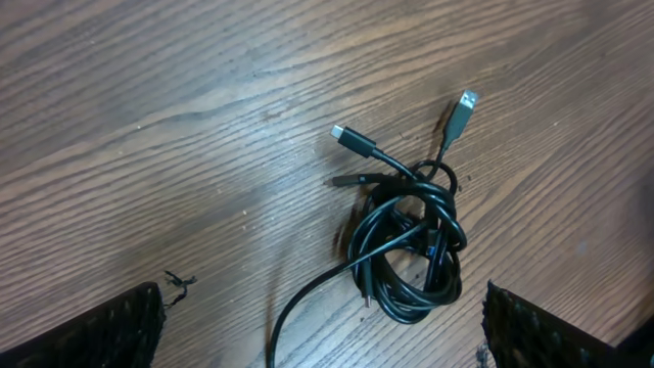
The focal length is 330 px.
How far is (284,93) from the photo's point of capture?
9.42 inches

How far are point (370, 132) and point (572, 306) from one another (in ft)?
0.841

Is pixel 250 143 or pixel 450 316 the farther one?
pixel 450 316

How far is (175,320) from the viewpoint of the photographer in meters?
0.220

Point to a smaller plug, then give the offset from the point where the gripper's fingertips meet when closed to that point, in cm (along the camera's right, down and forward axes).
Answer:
(343, 135), offset (1.1, -6.4, 11.3)

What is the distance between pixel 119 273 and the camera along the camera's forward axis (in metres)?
0.211

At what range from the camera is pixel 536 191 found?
298 millimetres

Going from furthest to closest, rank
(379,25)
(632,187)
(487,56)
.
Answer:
(632,187)
(487,56)
(379,25)

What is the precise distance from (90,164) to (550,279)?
0.380 meters

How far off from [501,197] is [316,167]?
16.7 cm

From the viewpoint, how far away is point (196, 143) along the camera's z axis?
224 millimetres

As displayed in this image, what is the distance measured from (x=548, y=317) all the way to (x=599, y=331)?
34.3 cm

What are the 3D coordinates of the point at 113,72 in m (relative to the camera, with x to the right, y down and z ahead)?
(-0.137, -0.072, 0.211)

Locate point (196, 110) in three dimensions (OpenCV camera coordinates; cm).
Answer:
(-8.9, -5.0, 22.4)

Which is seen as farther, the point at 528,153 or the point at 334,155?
the point at 528,153

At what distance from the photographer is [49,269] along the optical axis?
0.661 feet

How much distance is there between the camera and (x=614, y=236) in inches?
12.70

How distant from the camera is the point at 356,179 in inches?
8.96

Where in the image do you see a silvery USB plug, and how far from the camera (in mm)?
(465, 105), 251 mm
